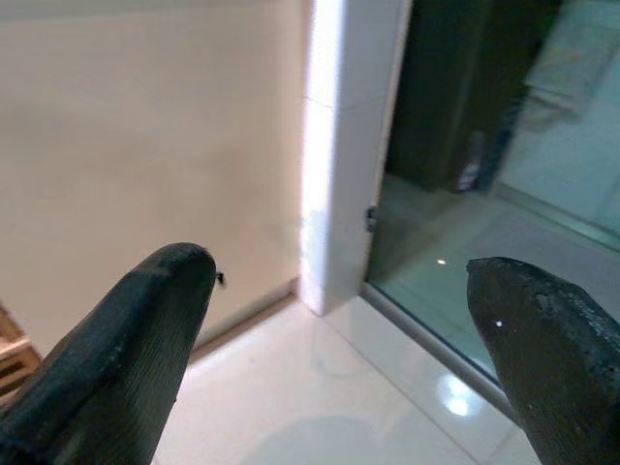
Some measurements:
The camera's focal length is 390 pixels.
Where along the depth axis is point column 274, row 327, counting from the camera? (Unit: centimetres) Around 92.3 centimetres
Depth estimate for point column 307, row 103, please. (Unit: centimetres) Around 67.0 centimetres
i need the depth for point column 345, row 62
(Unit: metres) Around 0.590 metres
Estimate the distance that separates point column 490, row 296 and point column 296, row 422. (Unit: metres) Around 0.790 metres
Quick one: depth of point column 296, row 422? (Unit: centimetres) Around 78.3 centimetres
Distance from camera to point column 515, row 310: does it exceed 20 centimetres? No
